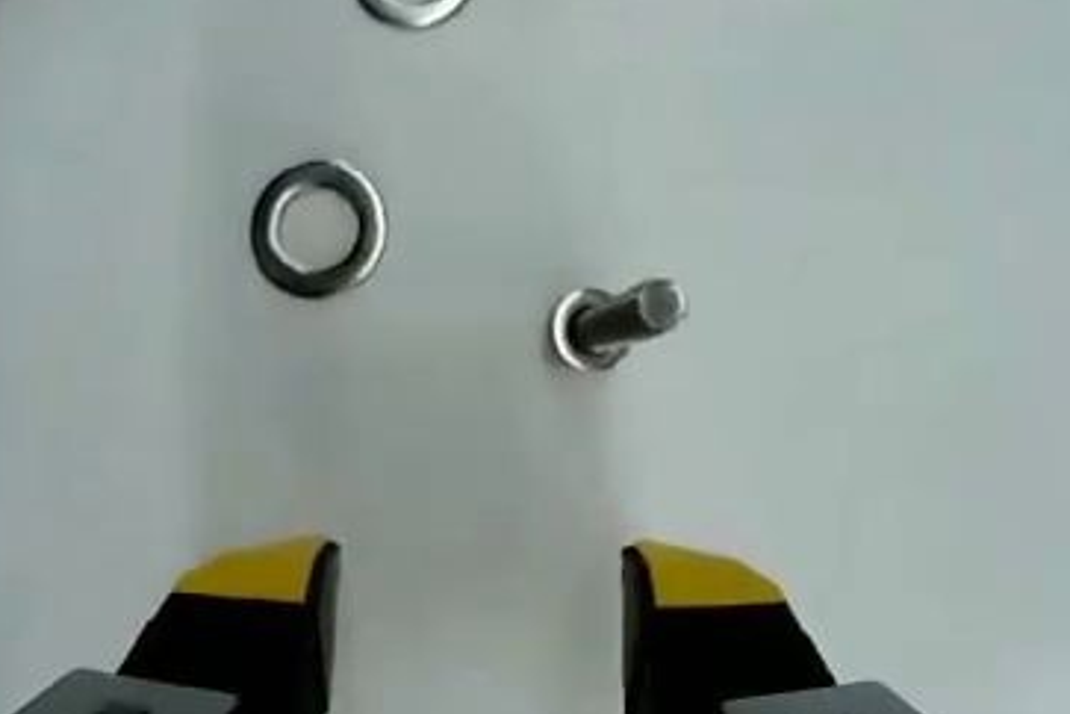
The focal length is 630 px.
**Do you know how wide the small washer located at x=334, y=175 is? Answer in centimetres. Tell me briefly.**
The physical width of the small washer located at x=334, y=175 comes out to 3.6 centimeters.

